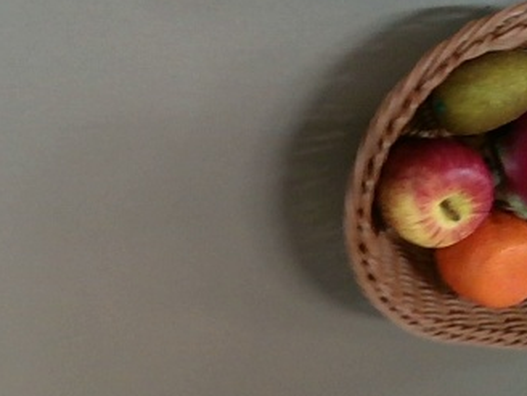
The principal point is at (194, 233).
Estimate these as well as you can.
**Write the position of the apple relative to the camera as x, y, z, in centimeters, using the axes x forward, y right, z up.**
[39.3, 15.2, 2.5]

